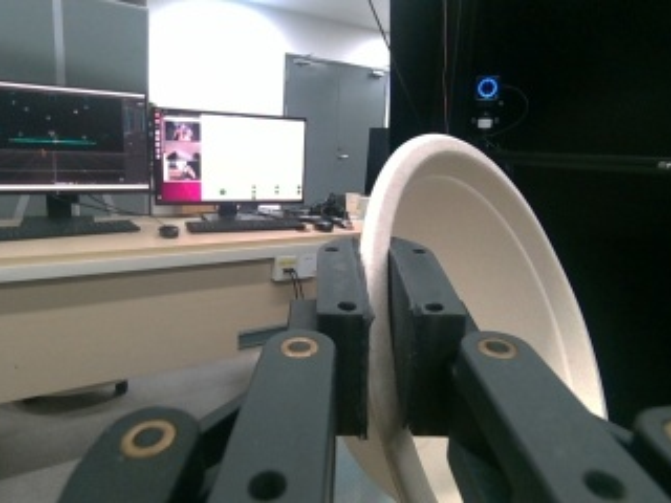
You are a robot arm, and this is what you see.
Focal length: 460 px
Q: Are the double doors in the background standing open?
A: No, they're closed.
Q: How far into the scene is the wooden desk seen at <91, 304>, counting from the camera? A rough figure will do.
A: Around 4 feet
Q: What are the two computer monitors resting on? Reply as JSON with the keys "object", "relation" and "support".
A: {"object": "two computer monitors", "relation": "on", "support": "desk"}
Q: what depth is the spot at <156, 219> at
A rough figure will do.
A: Around 6 feet
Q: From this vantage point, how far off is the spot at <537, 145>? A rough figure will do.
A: Around 4 feet
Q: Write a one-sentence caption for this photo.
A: A dark robotic gripper pinches the rim of an off-white bowl in a room with computer monitors on a desk.
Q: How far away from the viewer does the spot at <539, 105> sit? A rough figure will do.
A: Around 4 feet
